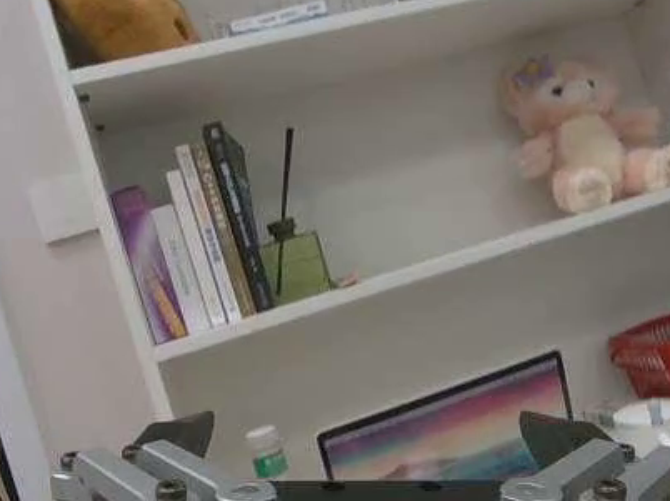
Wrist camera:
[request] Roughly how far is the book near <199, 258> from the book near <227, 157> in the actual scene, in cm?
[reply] 13.8 centimeters
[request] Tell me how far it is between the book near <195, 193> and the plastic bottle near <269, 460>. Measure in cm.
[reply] 35.1 centimeters
